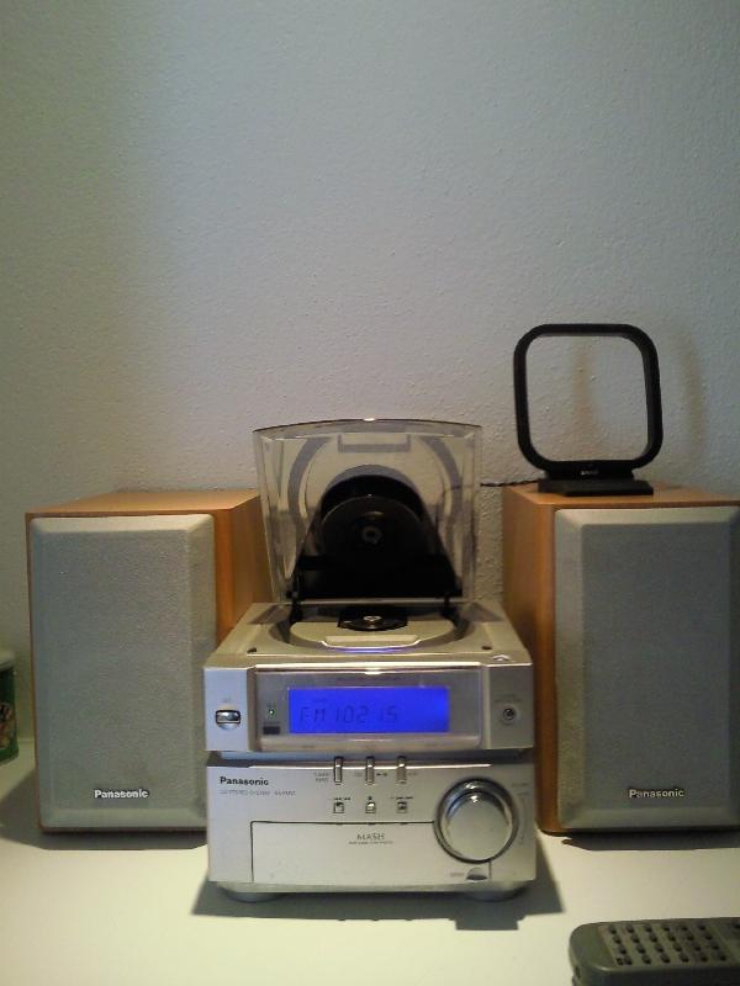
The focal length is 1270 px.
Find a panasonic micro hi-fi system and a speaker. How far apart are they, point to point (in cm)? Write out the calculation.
Panasonic micro hi-fi system: pixel (371, 679), depth: about 65.7 cm
Speaker: pixel (133, 648), depth: about 73.3 cm
Gap in the image plane: about 13.8 cm
Depth gap = 73.3 - 65.7 = 7.6 cm
Straight-line distance = sqrt(gap in the image plane^2 + depth gap^2) = sqrt(13.8^2 + 7.6^2) = 15.8 cm
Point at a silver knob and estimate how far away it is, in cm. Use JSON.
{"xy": [475, 821], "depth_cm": 64.5}
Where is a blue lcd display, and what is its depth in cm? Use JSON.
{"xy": [368, 710], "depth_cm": 65.7}
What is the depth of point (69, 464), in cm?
91.0
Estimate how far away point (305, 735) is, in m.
0.658
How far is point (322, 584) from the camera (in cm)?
74.5
